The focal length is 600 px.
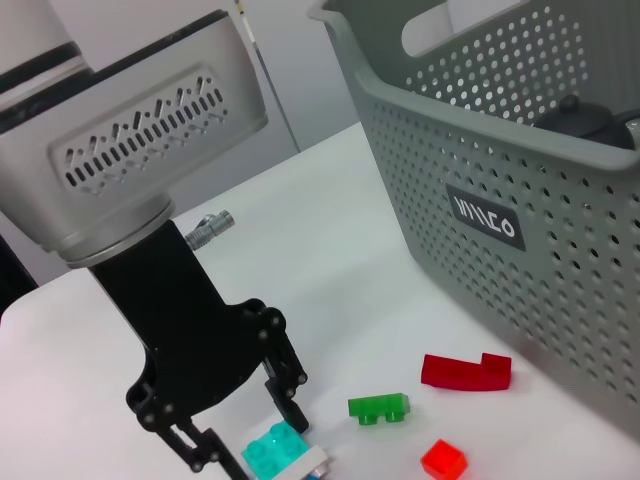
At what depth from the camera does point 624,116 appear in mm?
447

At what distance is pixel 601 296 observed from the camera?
0.240m

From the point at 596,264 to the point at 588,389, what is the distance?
9.1 cm

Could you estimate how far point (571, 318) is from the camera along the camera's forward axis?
26.7 centimetres

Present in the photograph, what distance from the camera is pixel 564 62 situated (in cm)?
47.7

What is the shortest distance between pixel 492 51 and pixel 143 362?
0.355 metres

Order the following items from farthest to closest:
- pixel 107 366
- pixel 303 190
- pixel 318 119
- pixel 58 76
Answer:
pixel 318 119
pixel 303 190
pixel 107 366
pixel 58 76

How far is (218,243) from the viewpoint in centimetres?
59.5

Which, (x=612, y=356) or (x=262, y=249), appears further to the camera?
(x=262, y=249)

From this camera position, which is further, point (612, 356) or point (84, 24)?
point (84, 24)

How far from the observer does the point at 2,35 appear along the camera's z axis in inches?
8.54

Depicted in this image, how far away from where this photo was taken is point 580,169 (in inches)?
8.10

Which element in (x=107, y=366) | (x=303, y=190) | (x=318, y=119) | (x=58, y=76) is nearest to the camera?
(x=58, y=76)

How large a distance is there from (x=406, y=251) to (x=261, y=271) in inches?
5.14

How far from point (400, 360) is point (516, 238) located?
0.445 ft

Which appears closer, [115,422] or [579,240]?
[579,240]

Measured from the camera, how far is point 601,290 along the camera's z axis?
236mm

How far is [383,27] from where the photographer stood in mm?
405

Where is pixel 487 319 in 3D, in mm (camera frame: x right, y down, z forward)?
(95, 44, 356)

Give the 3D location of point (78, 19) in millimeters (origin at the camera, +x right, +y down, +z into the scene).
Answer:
(-280, -254, 692)

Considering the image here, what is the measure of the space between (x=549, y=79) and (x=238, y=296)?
0.303 meters

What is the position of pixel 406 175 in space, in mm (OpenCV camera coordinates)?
(47, -40, 355)

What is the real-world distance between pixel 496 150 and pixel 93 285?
0.485 metres
